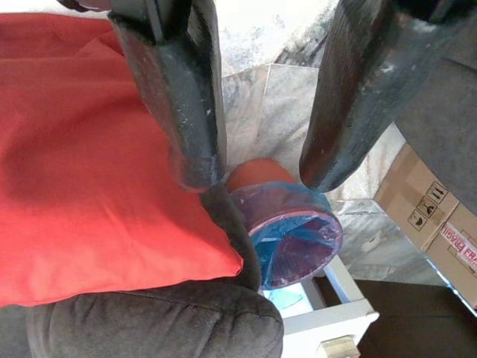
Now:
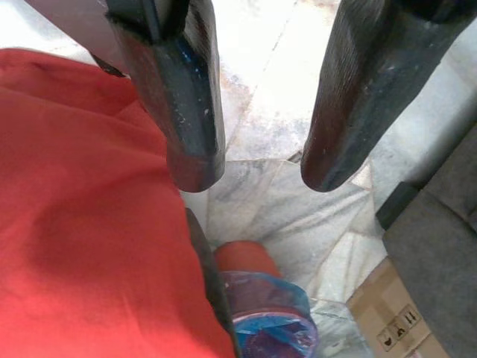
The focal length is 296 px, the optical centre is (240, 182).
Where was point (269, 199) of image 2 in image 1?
[267, 110]
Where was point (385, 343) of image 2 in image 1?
[416, 223]
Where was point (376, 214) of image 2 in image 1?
hidden
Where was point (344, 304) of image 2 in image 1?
[372, 199]
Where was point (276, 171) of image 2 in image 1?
[266, 79]
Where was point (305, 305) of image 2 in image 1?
[323, 202]
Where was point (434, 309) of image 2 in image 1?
[454, 174]
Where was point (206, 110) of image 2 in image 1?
on the gripper
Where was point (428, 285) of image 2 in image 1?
[445, 152]
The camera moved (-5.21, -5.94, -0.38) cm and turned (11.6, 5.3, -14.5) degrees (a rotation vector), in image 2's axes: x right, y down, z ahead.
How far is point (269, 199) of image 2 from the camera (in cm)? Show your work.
Match in image 1: (267, 110)
Lens distortion: small
With the camera's turn undone = (267, 110) rotated by (-11.6, -5.3, 14.5) degrees = (249, 176)
Disparity in y = 176 - 199 = -23 px
Pixels from centre = 176 - 182 = -6 px
Depth = (focal length * move down - pixels from centre * move ahead) / disparity = (296 * (-5.94) - (-6) * (-0.38)) / (-23) = (-1758.24 - 2.28) / (-23) = -1760.52 / (-23) = 76.5 cm
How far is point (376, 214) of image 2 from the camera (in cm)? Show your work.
Match in image 1: hidden, so can't triangulate
Estimated depth: about 85.1 cm
